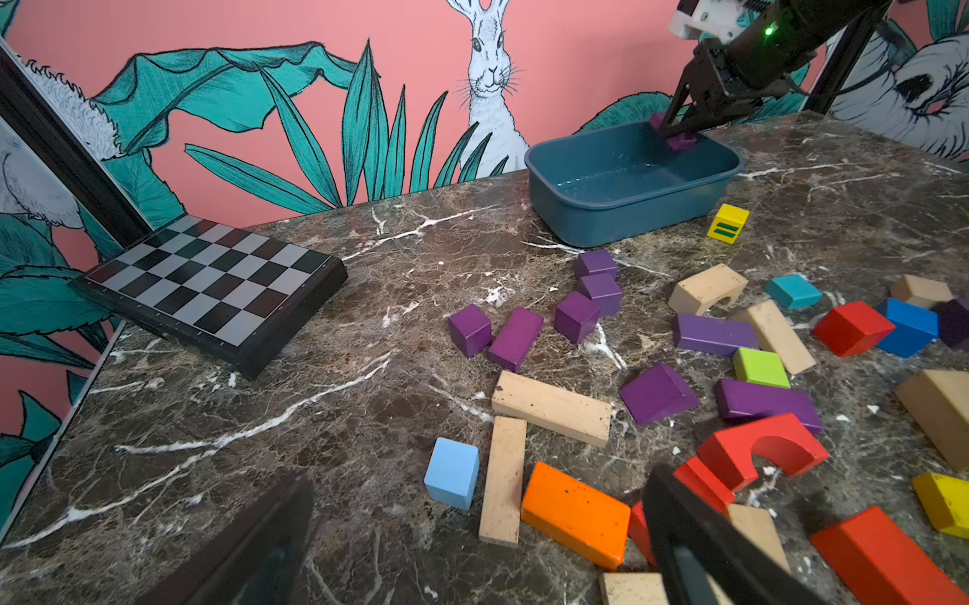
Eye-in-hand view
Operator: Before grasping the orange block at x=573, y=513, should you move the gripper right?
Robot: Yes.
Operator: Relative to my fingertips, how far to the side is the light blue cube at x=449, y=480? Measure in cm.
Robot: Left: 1.7 cm.
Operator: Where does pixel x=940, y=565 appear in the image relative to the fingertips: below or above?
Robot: Below.
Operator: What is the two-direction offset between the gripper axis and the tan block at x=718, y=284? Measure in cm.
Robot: Right: 22.7 cm, down: 4.8 cm.
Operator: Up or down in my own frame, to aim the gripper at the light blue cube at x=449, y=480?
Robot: Down.
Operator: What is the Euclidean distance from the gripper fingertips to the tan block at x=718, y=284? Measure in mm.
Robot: 323 mm.
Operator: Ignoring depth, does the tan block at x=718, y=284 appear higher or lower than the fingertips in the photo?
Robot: Higher.
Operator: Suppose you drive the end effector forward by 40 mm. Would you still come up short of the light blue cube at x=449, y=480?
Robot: Yes.
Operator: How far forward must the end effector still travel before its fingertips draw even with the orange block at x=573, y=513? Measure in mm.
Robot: 62 mm.
